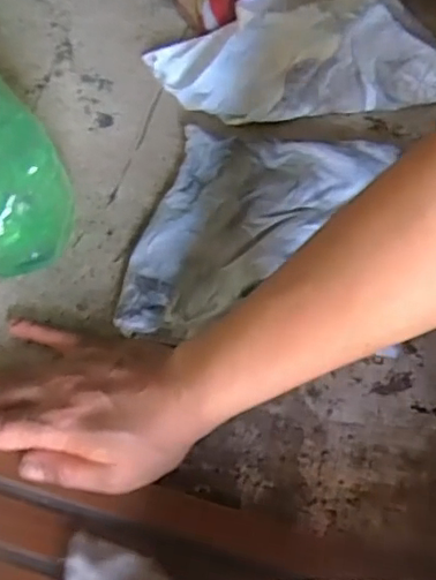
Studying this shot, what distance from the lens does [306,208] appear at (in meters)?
0.437

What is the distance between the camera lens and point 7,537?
0.354 metres

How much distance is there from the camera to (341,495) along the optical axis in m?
0.381

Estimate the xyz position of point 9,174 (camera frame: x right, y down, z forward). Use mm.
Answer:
(-119, -66, 362)

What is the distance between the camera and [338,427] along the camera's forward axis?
0.395 m

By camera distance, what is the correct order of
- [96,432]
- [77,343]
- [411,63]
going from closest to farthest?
[96,432]
[77,343]
[411,63]

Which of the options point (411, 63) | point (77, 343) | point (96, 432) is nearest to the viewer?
point (96, 432)

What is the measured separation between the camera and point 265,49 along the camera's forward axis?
448mm

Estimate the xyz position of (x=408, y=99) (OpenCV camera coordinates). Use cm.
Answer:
(13.7, -13.7, 47.3)

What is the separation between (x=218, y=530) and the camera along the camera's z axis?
366 millimetres

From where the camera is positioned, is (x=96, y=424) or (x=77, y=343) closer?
(x=96, y=424)

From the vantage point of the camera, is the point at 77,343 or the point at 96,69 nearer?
the point at 77,343

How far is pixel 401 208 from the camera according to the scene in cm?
25.1

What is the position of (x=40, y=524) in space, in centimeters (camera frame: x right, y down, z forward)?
(-9.9, 13.0, 35.6)

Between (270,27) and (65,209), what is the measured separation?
0.188 metres

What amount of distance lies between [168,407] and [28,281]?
0.477 feet

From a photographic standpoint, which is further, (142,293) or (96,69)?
(96,69)

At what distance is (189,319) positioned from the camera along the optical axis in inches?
15.81

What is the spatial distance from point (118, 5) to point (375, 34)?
0.674 feet

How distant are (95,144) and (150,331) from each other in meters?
0.156

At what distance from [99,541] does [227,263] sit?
18.4 cm

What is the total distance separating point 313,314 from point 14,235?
0.206m

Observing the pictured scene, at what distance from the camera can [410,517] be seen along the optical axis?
37.6cm
